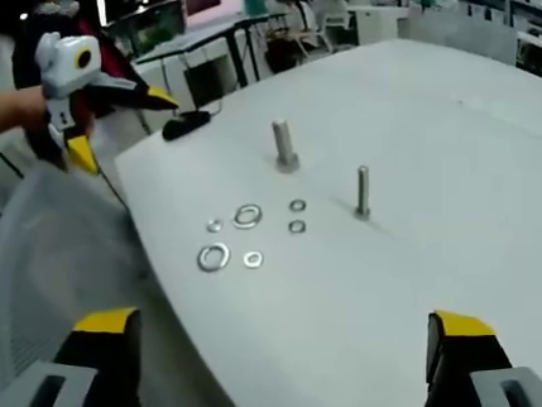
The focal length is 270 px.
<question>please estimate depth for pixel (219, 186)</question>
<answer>The camera is 365 mm from pixel (219, 186).</answer>
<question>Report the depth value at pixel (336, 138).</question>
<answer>Approximately 392 mm.</answer>
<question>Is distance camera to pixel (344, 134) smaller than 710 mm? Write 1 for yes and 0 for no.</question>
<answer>1</answer>
